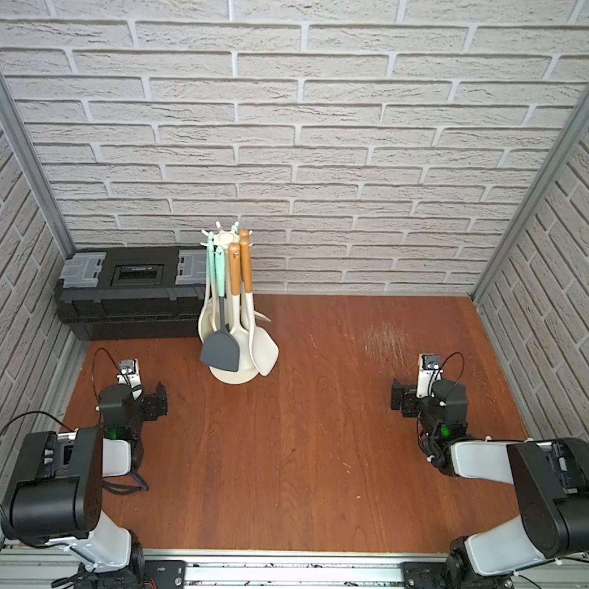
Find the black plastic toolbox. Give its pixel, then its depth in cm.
(101, 293), 98.5 cm
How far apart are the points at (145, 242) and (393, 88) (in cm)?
70.4
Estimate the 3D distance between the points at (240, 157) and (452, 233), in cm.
60.6
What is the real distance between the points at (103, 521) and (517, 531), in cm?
56.3
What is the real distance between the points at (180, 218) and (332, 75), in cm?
49.2
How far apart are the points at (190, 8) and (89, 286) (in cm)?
61.2
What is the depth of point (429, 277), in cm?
123.4
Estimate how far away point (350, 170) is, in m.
0.970
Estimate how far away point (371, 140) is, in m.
0.916
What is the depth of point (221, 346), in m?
0.915
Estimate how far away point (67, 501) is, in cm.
45.9
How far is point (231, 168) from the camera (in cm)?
96.8
